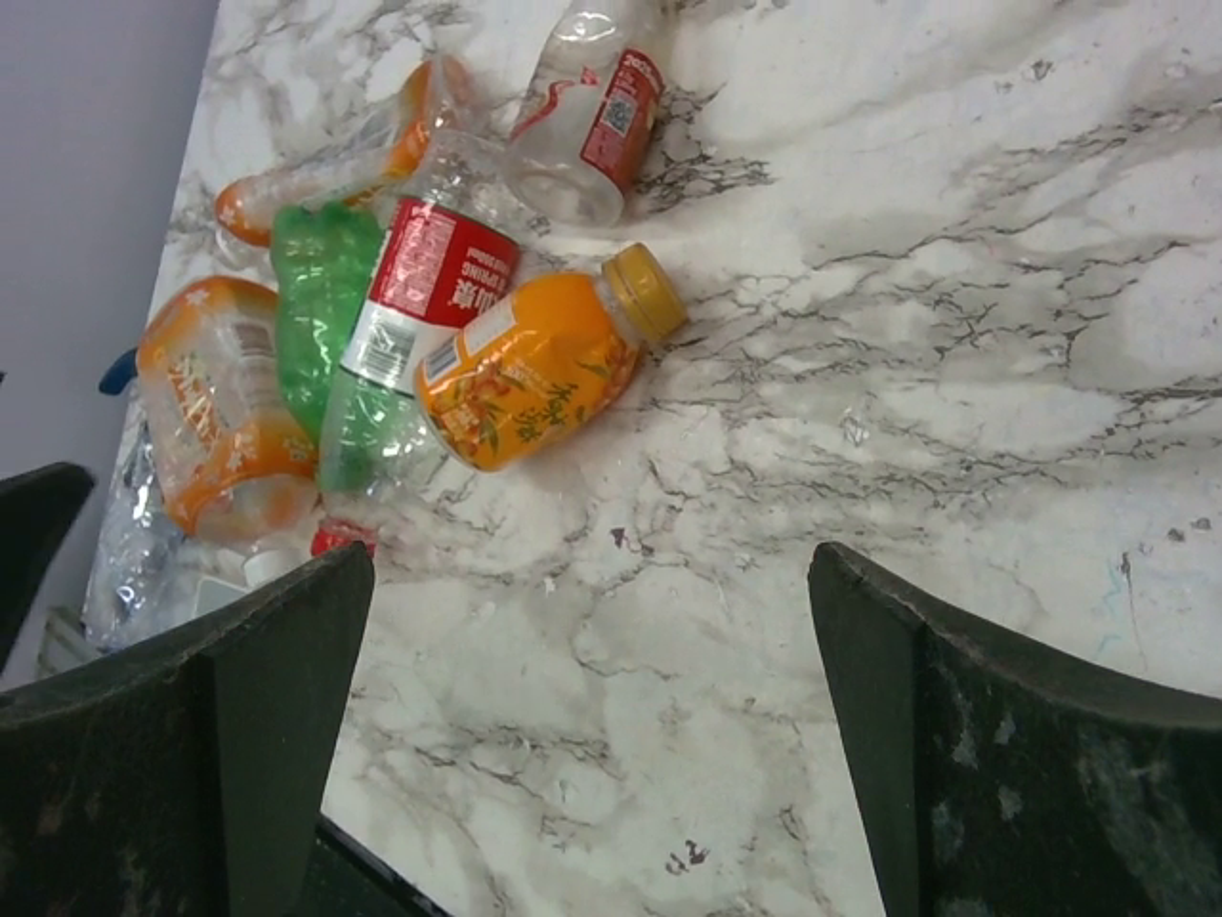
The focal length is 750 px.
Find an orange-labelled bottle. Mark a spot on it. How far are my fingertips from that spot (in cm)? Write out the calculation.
Where the fingertips would meet: at (587, 562), depth ≈ 14.9 cm
Orange-labelled bottle: at (527, 373), depth ≈ 31.0 cm
Forward = object depth - fingertip depth = 31.0 - 14.9 = 16.1 cm
Right of the fingertips ≈ -3.1 cm
Down from the fingertips ≈ -5.7 cm
Total distance = √(forward² + right² + down²) = √(16.1² + (-3.1)² + (-5.7)²) = 17.4 cm
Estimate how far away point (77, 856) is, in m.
0.071
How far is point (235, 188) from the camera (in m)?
0.444
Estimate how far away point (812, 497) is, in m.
0.296
